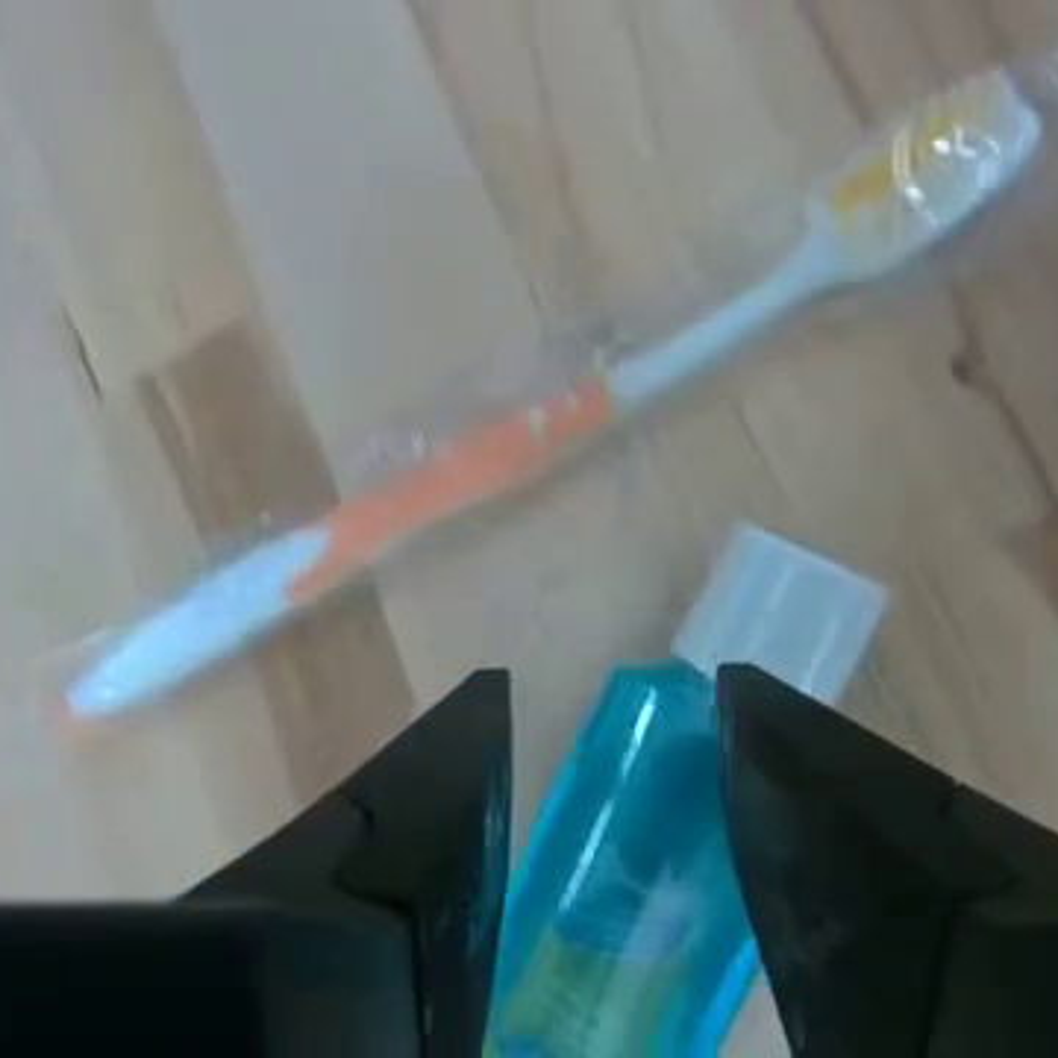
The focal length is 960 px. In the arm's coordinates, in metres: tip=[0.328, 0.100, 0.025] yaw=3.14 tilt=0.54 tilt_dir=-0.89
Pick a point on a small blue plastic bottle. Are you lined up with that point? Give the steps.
Small blue plastic bottle: at (624, 853)
Going straight down, the gripper lands at: (668, 686)
Offset right in the picture ≈ -0.006 m
Offset up in the picture ≈ -0.023 m
Picture right, in the arm's axes = (cos(yaw), sin(yaw)) = (cos(3.14), sin(3.14)) = (-1.000, 0.002)
Picture up, in the arm's axes = (-sin(yaw), cos(yaw)) = (-0.002, -1.000)
Move = offset right × picture right + offset up × picture up = -0.006 × (-1.000, 0.002) + (-0.023) × (-0.002, -1.000) = (0.006, 0.023) m
New position = tip + move = (0.328, 0.100) + (0.006, 0.023) = (0.334, 0.123) m
Distance to move = √(0.006² + 0.023²) = 0.024 m
Lined up (within 0.02 m)? 0.024 ≥ 0.02, so no
